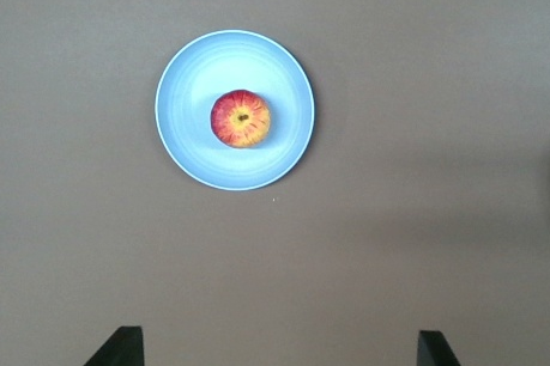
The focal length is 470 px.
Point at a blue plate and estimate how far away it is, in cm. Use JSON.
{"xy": [223, 62], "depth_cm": 58.7}
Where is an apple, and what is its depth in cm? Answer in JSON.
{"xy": [239, 111], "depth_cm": 53.9}
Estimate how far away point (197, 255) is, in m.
0.640
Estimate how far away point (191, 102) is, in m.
0.597
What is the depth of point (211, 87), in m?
0.594
